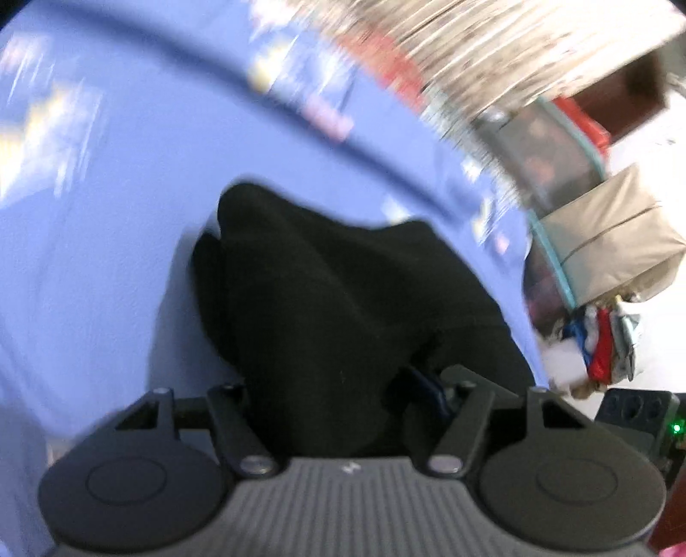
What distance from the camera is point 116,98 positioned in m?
0.196

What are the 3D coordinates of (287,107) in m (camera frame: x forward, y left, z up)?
(0.372, 0.086, 0.250)

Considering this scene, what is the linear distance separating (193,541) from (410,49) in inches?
55.26

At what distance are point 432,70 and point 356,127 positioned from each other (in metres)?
0.980

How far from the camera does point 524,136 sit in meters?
1.090

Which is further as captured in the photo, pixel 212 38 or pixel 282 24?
pixel 282 24

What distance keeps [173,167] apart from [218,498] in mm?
261

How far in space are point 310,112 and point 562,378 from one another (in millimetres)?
905

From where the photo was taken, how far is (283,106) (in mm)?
371

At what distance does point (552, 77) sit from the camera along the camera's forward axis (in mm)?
1003

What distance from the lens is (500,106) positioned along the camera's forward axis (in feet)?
3.772

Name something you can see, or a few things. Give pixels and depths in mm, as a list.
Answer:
- blue sheet (107, 266): 154 mm

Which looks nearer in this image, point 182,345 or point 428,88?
point 182,345

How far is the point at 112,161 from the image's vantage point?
0.178 metres

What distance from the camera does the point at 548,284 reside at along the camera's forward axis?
83.0 cm

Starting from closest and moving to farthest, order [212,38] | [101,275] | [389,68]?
[101,275] < [212,38] < [389,68]

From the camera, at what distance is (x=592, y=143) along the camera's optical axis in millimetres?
862

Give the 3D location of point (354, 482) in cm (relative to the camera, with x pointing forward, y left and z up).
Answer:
(5.6, -0.1, -3.8)
